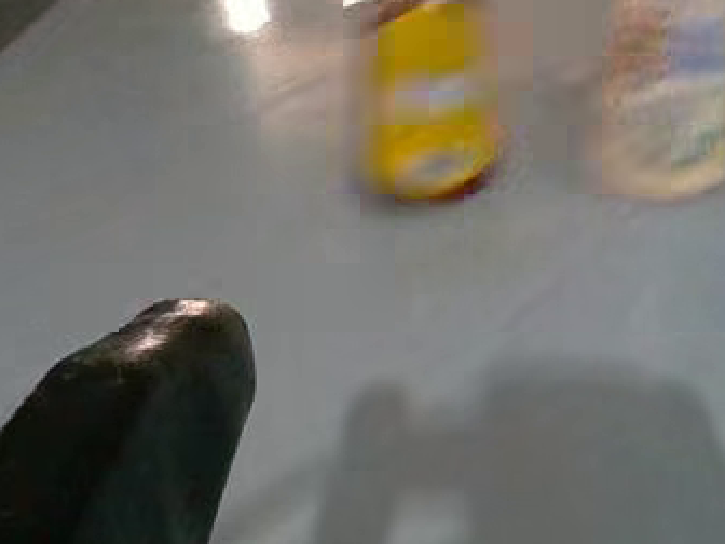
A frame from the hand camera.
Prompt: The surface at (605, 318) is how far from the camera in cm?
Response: 28 cm

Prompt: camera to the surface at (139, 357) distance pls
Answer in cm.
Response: 8 cm

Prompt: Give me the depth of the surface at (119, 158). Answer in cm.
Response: 43 cm

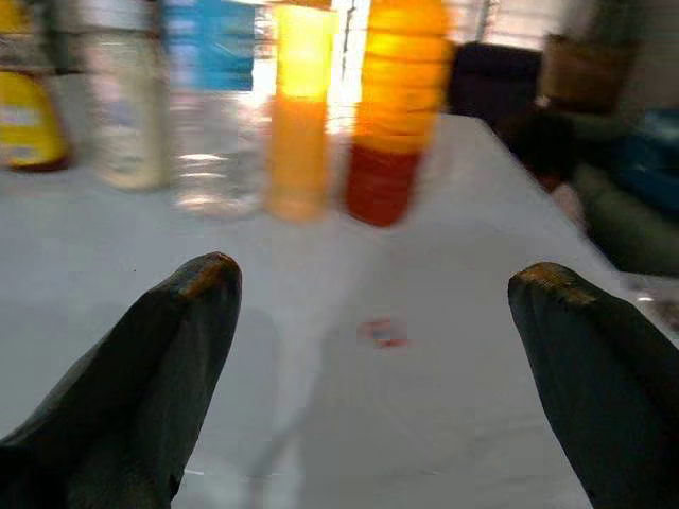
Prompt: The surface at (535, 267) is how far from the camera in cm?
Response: 10 cm

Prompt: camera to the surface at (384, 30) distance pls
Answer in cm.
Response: 28 cm

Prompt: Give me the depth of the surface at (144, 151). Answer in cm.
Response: 32 cm

